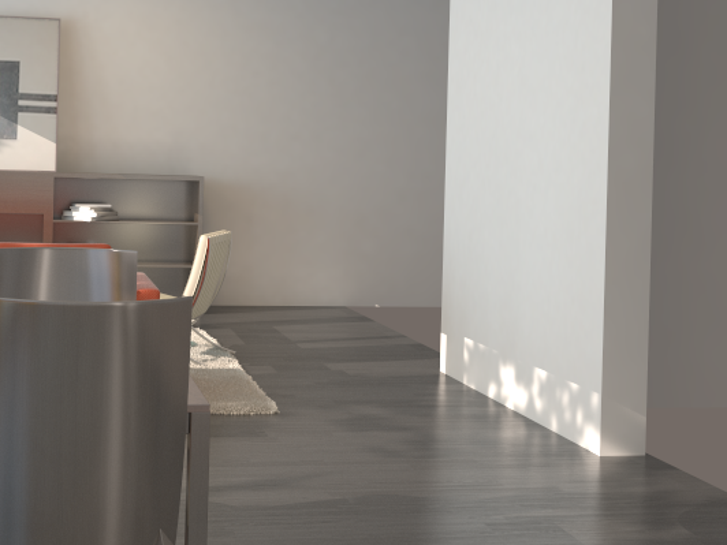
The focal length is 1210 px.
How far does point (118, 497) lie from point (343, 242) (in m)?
8.61

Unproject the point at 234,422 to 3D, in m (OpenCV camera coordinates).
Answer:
(-0.63, 0.73, 5.98)

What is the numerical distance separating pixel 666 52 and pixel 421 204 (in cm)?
480

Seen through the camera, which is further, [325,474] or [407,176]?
[407,176]

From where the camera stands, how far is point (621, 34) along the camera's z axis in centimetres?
547

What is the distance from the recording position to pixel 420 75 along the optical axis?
11.2 metres

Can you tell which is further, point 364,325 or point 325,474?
point 364,325

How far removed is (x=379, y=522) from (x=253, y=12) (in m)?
7.17

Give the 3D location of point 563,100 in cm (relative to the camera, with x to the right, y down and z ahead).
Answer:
(97, -84, 596)

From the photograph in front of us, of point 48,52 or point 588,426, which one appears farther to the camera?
point 48,52

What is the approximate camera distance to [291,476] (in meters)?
5.01

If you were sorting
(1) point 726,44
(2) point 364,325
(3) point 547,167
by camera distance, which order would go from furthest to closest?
(2) point 364,325 → (1) point 726,44 → (3) point 547,167

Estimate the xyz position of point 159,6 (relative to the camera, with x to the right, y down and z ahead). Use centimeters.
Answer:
(-181, -236, 1052)

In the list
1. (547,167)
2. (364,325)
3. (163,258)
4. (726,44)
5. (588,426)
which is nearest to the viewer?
(588,426)

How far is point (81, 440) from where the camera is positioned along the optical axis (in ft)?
8.23

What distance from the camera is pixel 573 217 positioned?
586cm

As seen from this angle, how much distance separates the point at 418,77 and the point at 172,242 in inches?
108

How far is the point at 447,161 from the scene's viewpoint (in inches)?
301

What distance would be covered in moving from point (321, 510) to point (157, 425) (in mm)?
2043

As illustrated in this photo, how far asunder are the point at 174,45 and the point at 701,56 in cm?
530

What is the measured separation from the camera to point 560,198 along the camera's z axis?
236 inches

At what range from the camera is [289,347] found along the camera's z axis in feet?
27.9

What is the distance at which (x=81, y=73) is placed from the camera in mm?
10404
